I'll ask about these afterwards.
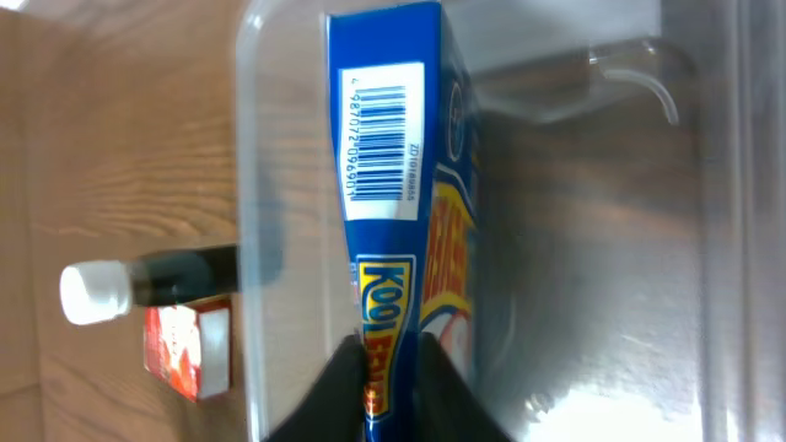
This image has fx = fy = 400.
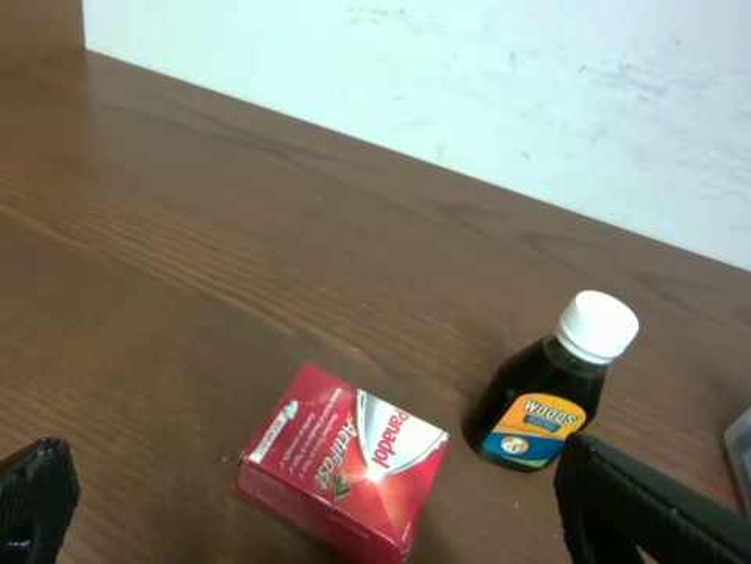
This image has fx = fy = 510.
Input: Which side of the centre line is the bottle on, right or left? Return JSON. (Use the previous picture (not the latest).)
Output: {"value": "left"}
